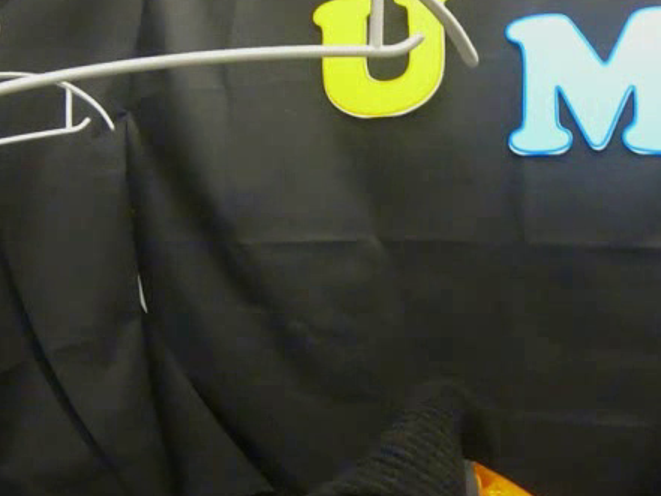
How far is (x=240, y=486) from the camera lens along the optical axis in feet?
4.013

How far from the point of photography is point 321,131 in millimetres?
929

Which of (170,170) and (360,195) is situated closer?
(360,195)

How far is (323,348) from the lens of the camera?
3.263 ft

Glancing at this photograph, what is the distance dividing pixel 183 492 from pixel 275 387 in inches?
21.37

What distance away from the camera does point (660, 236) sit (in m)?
0.653

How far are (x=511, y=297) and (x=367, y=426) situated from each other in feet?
1.528

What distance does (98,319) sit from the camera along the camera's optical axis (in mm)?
1113

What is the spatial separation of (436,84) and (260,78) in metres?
0.396

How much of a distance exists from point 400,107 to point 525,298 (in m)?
0.464

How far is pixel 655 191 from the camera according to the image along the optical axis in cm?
64.8

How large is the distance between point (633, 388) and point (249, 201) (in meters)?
0.888

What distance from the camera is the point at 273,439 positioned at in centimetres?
111.4

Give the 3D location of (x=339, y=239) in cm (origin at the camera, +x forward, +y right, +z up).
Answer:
(94.0, 1.7, 2.0)

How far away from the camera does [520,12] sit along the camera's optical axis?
72.0 centimetres

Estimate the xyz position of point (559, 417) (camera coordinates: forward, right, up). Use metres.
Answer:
(0.786, 0.425, -0.375)

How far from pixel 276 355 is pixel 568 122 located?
31.96 inches

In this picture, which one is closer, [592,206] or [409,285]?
[592,206]

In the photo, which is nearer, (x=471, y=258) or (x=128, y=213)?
(x=471, y=258)

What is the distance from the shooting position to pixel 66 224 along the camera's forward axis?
108.6 cm

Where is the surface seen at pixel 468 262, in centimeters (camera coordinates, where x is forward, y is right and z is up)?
(82.8, 24.6, -3.0)
